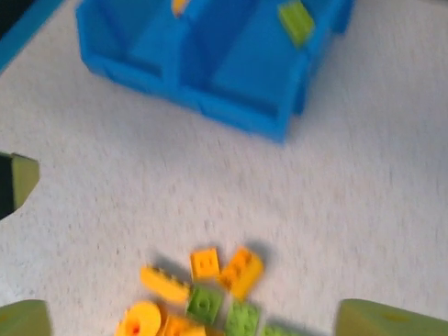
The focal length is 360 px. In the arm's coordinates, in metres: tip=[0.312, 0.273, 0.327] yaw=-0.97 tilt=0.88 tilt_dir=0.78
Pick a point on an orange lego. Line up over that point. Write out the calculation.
Orange lego: at (243, 271)
Where the gripper would land: (254, 332)
Error right in the picture ≈ -0.005 m
Error up in the picture ≈ 0.058 m
Picture right, in the arm's axes = (cos(yaw), sin(yaw)) = (cos(-0.97), sin(-0.97)) = (0.565, -0.825)
Picture up, in the arm's axes = (-sin(yaw), cos(yaw)) = (0.825, 0.565)
Move = error right · picture right + error up · picture up = -0.005 · (0.565, -0.825) + 0.058 · (0.825, 0.565) = (0.045, 0.037) m
Goal = tip + move = (0.312, 0.273) + (0.045, 0.037) = (0.357, 0.310) m
Distance to move = √(0.045² + 0.037²) = 0.058 m
Lined up before moving (within 0.02 m)? 0.058 ≥ 0.02, so no
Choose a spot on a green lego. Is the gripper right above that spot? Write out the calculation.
Green lego: at (205, 304)
Where the gripper would land: (254, 332)
Error right in the picture ≈ -0.049 m
Error up in the picture ≈ 0.028 m
Picture right, in the arm's axes = (cos(yaw), sin(yaw)) = (cos(-0.97), sin(-0.97)) = (0.565, -0.825)
Picture up, in the arm's axes = (-sin(yaw), cos(yaw)) = (0.825, 0.565)
Move = error right · picture right + error up · picture up = -0.049 · (0.565, -0.825) + 0.028 · (0.825, 0.565) = (-0.005, 0.056) m
Goal = tip + move = (0.312, 0.273) + (-0.005, 0.056) = (0.307, 0.329) m
Distance to move = √((-0.005)² + 0.056²) = 0.056 m
Lined up (within 0.02 m)? 0.056 ≥ 0.02, so no
